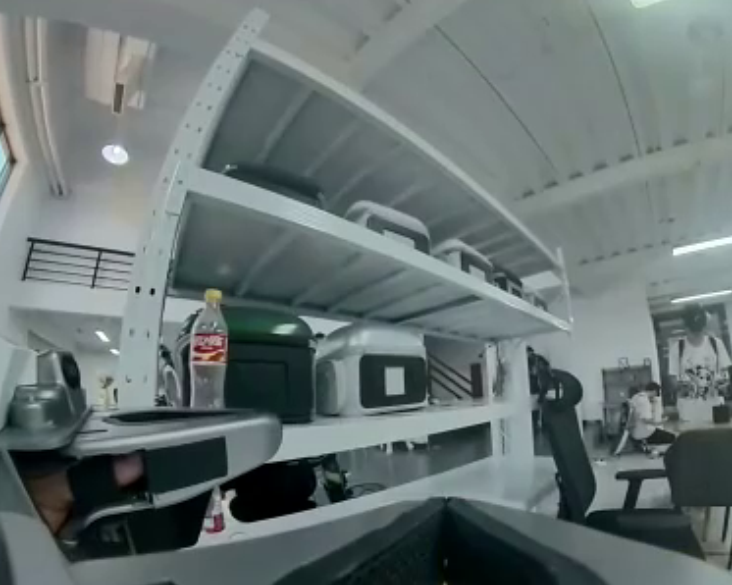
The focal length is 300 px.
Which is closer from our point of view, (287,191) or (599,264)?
(287,191)

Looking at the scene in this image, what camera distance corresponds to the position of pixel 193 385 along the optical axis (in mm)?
471

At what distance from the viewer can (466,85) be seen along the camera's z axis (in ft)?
5.443

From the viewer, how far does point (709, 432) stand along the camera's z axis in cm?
61.8

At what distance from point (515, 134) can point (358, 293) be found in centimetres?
182.6

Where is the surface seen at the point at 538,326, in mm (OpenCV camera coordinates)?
(918, 161, 1407)

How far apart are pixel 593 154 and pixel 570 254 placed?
195.8cm

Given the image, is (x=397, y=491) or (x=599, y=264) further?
(x=599, y=264)

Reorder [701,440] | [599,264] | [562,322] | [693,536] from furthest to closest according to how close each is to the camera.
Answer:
[599,264], [562,322], [701,440], [693,536]

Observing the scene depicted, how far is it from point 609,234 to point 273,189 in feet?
12.378

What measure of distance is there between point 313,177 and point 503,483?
1.517m

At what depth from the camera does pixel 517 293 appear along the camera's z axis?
1346 millimetres

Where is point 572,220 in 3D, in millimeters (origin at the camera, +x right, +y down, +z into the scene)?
(2175, -890, 2760)

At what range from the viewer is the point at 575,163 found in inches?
80.92

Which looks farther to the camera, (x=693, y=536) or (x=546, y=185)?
(x=546, y=185)

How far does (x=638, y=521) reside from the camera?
0.507 metres

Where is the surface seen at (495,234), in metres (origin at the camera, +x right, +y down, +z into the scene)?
(0.619, -0.306, 1.382)

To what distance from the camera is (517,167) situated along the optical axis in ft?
7.403

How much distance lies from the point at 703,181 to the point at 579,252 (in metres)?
1.834

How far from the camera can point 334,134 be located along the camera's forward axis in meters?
0.906

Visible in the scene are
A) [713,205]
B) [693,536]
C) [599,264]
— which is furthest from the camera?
[599,264]

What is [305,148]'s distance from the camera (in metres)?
0.968

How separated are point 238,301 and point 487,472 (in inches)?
57.11
